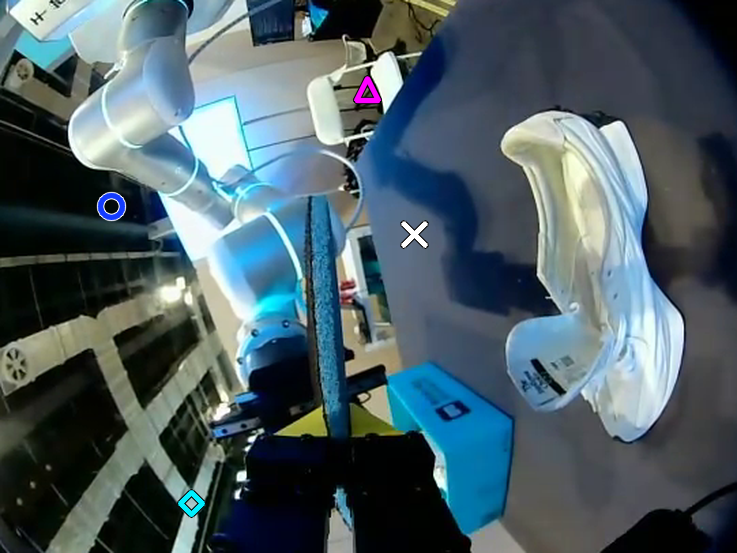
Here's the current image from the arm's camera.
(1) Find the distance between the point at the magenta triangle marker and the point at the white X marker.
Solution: 1.49 meters
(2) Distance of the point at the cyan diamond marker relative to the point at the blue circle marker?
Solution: 6.17 meters
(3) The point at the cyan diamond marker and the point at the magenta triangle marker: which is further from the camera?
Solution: The point at the cyan diamond marker
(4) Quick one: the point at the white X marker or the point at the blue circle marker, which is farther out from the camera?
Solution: The point at the blue circle marker
